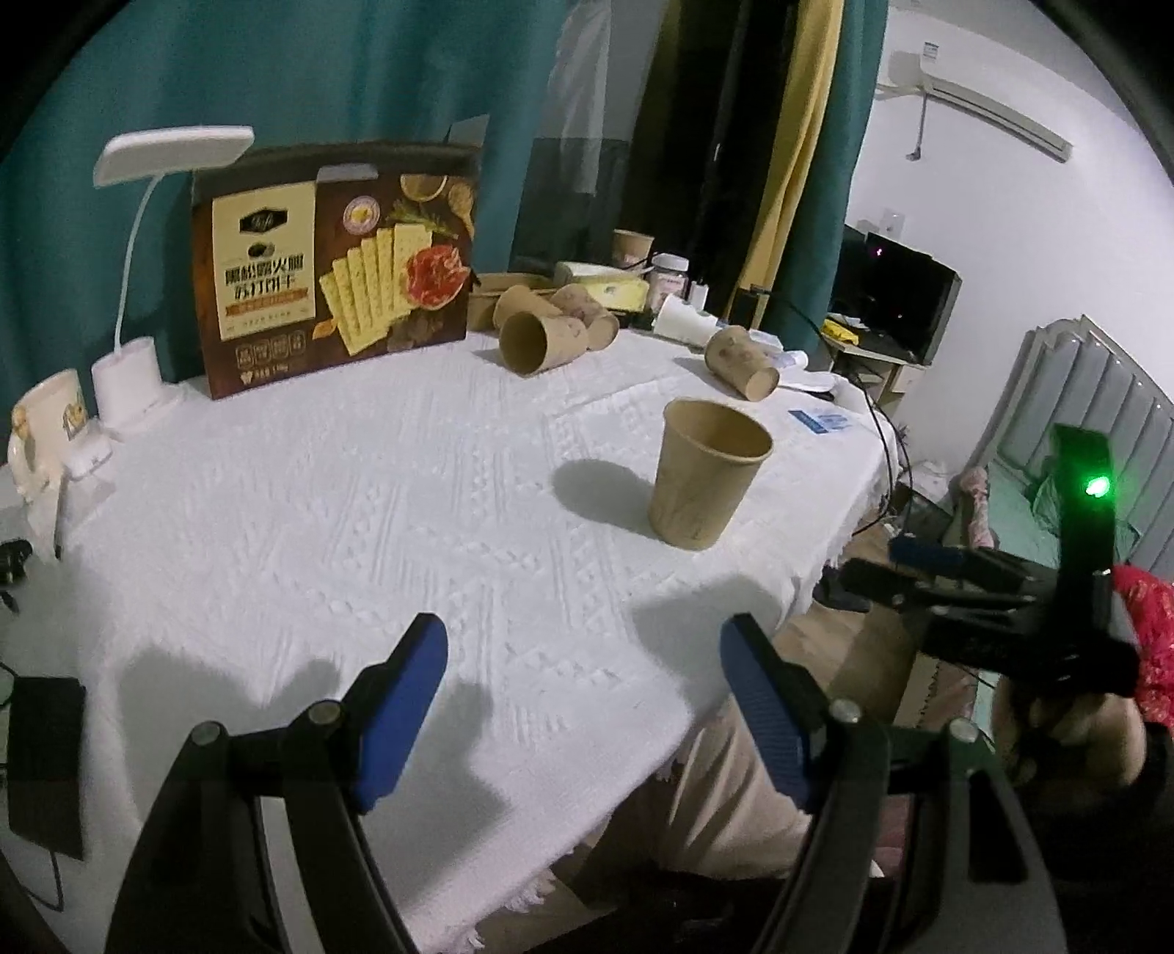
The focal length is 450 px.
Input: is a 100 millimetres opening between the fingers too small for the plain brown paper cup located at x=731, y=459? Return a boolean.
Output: False
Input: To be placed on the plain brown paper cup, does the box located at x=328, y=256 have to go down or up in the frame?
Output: down
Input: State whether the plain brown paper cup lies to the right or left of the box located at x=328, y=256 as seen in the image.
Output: right
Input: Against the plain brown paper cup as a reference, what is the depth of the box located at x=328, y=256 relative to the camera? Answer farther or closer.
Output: farther
